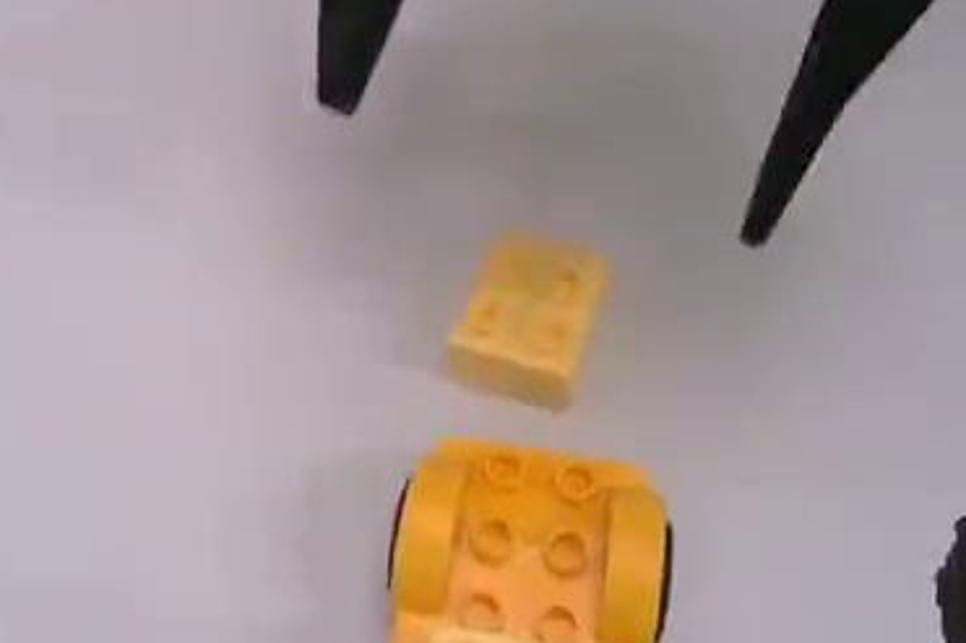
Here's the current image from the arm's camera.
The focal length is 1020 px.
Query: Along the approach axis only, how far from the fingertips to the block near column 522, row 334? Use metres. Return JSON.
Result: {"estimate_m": 0.146}
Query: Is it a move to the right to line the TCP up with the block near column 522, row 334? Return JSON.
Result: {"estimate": true}
